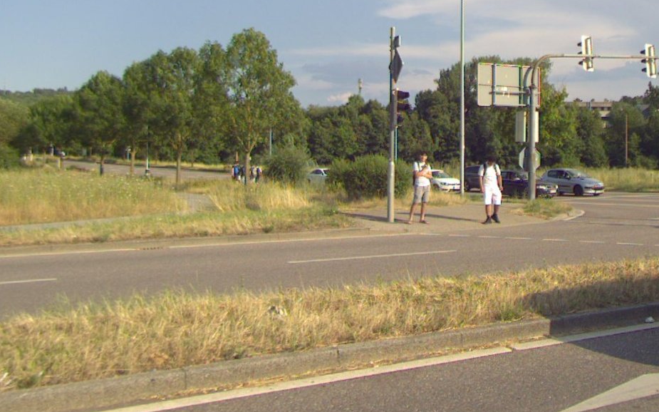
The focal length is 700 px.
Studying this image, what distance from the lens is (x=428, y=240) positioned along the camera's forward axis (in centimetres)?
1246

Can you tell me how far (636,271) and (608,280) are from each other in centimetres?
77

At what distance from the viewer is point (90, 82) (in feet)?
213

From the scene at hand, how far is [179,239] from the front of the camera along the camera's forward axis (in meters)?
13.4

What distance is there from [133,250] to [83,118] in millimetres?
55512

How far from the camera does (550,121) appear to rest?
2025 inches

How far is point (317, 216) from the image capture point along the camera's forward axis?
51.4ft

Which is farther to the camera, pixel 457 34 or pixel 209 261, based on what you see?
pixel 457 34

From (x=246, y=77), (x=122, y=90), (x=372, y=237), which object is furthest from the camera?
(x=122, y=90)

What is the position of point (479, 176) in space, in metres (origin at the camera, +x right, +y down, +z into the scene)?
(3.67, -0.69, 16.91)

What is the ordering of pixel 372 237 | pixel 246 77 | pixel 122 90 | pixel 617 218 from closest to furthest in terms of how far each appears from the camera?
pixel 372 237
pixel 617 218
pixel 246 77
pixel 122 90

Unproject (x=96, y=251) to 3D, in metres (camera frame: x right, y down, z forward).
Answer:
(-3.66, 0.66, 11.85)

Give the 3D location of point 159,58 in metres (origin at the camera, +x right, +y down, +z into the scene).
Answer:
(-10.88, -9.21, 46.36)

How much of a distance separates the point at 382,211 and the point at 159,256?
23.2ft

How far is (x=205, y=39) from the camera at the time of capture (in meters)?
38.3

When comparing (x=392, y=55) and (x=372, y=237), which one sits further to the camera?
(x=392, y=55)

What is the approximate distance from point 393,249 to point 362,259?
1.30 m

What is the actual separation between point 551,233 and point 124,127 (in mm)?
47994

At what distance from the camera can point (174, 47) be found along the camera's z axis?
47.0 metres

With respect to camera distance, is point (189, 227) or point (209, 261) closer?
point (209, 261)

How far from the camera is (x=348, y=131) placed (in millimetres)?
75156

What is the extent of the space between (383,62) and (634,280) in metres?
11.2

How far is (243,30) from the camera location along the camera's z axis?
39029 millimetres
